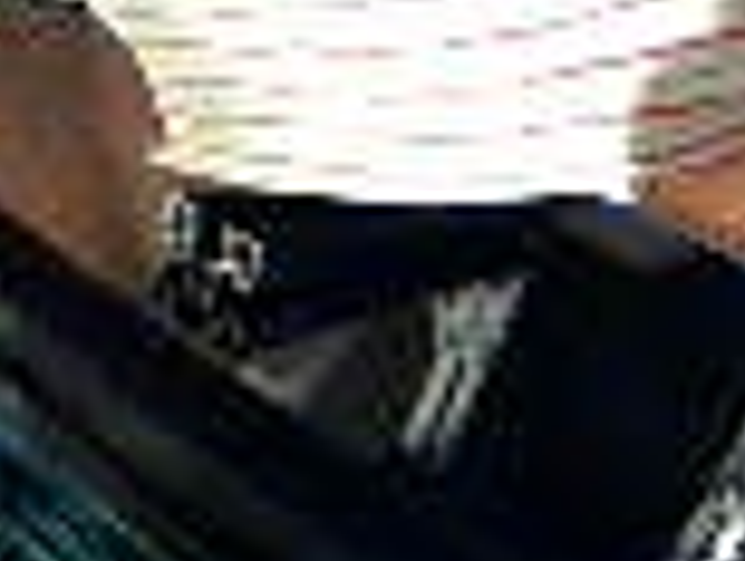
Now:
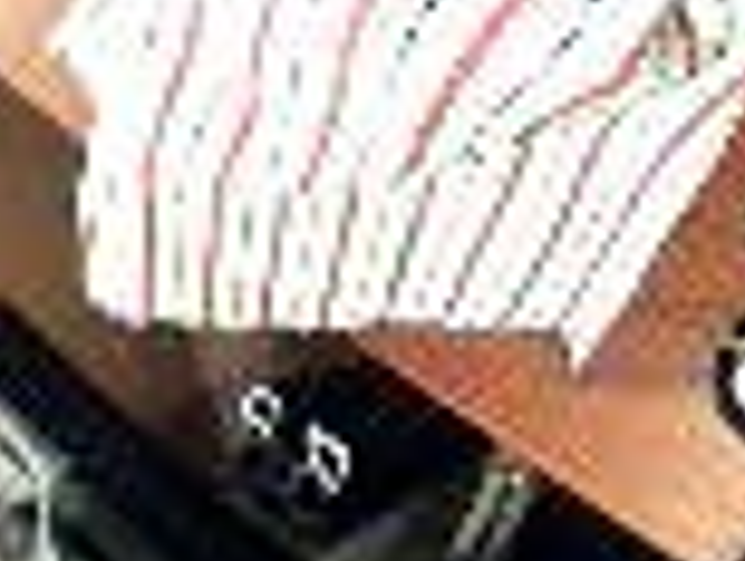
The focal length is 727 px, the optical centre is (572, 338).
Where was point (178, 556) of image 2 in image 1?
[105, 369]
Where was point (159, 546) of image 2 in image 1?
[86, 361]
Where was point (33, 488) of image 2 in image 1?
out of view
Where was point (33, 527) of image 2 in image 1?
out of view
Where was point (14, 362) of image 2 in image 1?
out of view
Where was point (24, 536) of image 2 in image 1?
out of view
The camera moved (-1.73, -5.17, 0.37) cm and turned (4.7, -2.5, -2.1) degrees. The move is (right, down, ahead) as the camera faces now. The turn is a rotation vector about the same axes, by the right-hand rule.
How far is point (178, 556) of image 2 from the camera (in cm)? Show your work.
Same point in image 1: (105, 369)
Lens distortion: too large to triangulate
Depth by eye ≈ 21.2 cm
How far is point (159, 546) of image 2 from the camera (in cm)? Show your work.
Same point in image 1: (86, 361)
Lens distortion: too large to triangulate
Depth by eye ≈ 21.1 cm
